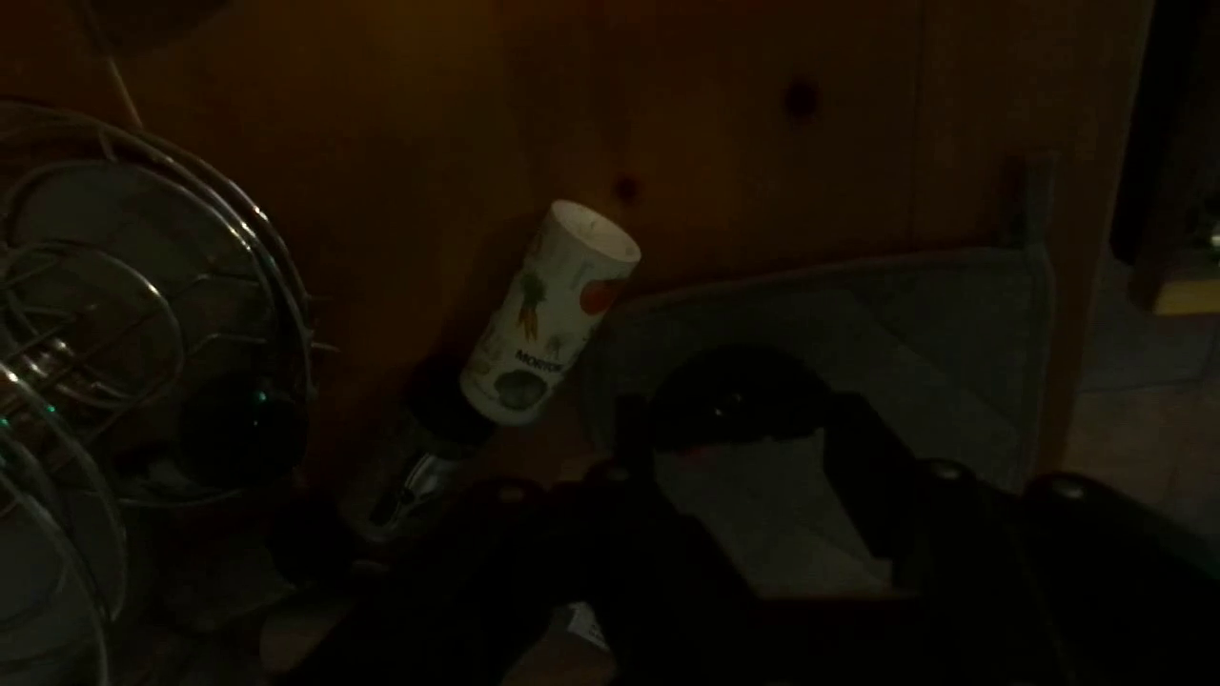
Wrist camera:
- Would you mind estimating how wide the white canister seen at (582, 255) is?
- 0.037 meters.
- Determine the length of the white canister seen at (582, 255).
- 0.097 meters.
